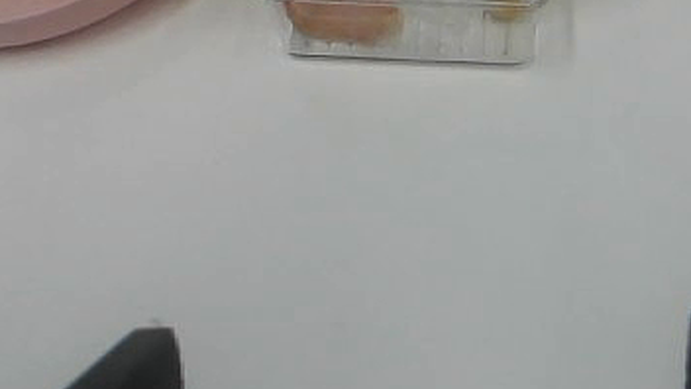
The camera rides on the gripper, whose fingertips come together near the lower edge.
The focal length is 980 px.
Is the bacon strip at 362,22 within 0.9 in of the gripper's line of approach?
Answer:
No
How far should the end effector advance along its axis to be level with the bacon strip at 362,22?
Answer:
About 34.8 cm
